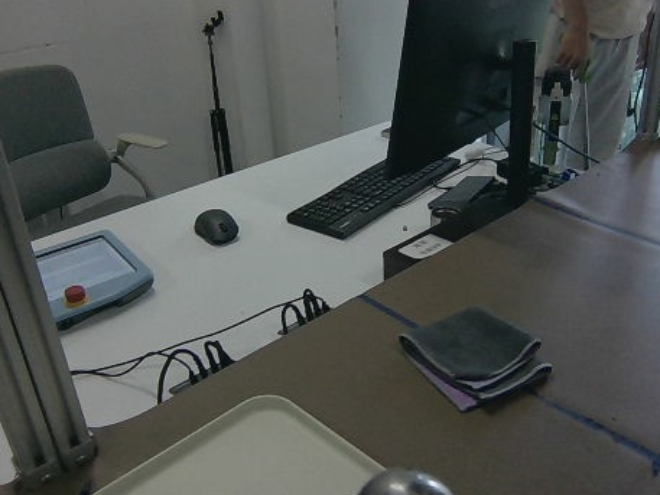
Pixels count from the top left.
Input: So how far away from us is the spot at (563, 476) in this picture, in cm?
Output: 56.8 centimeters.
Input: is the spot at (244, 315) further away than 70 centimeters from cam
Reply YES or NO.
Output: YES.
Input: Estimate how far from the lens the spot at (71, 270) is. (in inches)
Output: 42.3 inches.
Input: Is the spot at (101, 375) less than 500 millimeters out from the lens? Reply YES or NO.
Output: NO.
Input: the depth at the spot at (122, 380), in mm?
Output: 862 millimeters.
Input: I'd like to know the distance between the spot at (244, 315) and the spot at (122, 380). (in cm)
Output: 19.1 centimeters.
